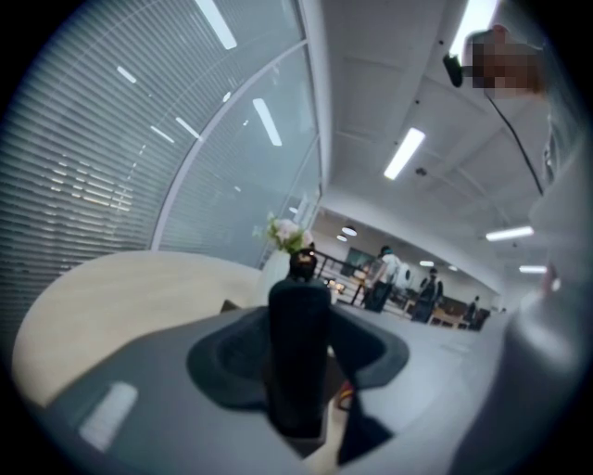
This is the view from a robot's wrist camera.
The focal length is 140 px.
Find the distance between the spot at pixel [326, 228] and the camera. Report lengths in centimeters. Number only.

433.6

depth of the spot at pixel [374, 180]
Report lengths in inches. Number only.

124.2

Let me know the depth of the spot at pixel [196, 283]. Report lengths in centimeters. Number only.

39.1

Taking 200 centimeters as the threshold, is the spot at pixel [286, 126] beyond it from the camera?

Nope.

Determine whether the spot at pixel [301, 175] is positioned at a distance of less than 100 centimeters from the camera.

Nope.

